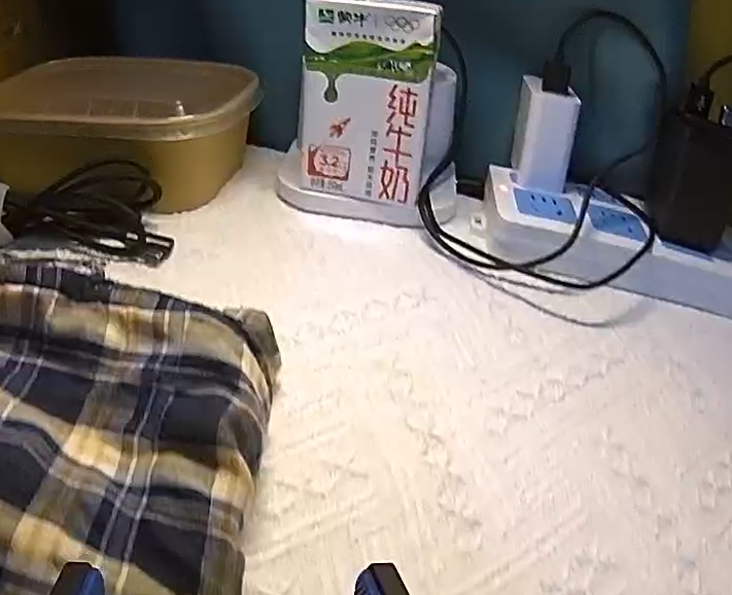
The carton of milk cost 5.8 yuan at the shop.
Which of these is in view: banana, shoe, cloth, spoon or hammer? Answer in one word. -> Cloth
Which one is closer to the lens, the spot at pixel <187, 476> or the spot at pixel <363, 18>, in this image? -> The spot at pixel <187, 476>
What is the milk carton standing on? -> The milk carton is standing on a white rounded base.
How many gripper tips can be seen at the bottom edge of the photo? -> Two tips
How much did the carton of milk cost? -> 5.8 yuan
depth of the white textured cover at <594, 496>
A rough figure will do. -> 20 cm
